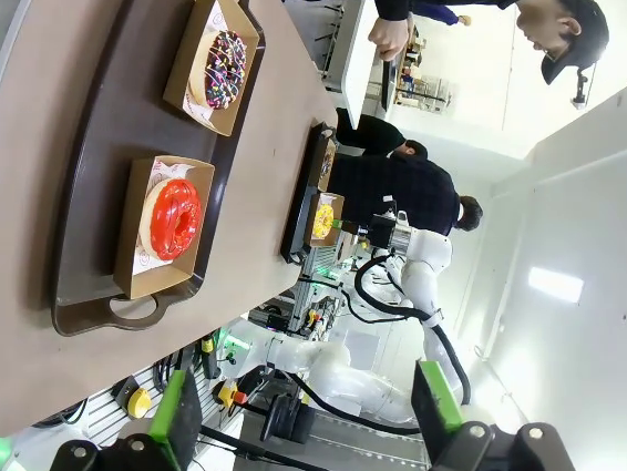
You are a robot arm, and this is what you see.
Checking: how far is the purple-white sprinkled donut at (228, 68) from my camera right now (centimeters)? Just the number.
42.5
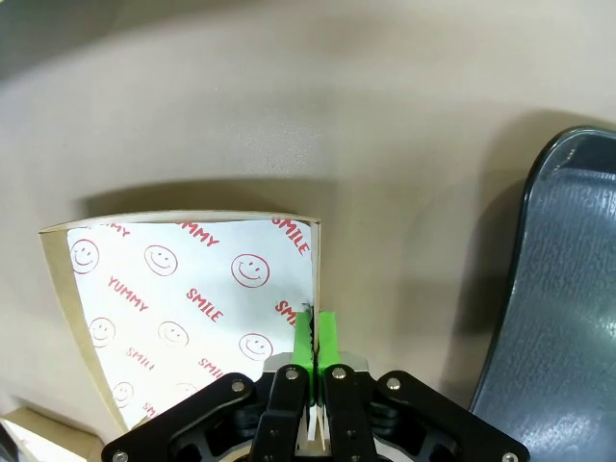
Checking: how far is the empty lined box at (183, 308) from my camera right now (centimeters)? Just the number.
16.0
